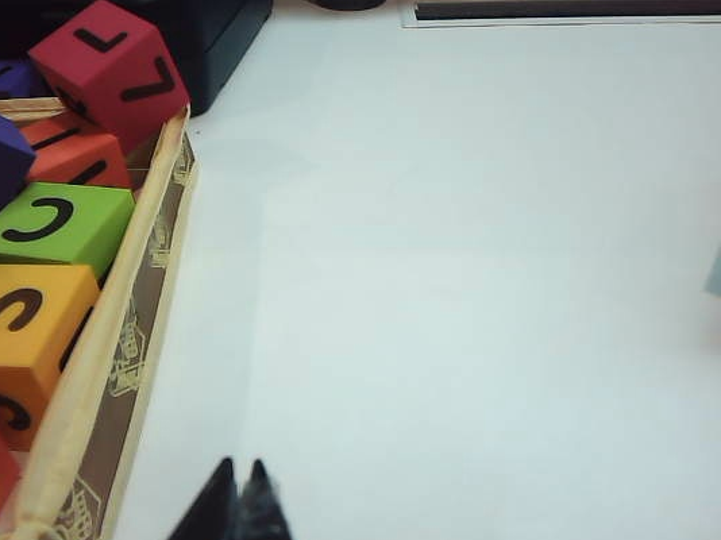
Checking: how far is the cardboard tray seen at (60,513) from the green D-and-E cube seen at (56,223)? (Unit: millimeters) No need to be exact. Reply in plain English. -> The distance is about 123 millimeters.
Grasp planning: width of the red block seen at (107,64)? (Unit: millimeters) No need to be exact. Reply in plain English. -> 60 millimeters, roughly.
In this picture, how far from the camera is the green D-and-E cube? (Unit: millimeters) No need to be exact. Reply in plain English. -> It's about 254 millimeters away.
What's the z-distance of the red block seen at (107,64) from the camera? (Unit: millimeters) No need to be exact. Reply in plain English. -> 298 millimeters or so.
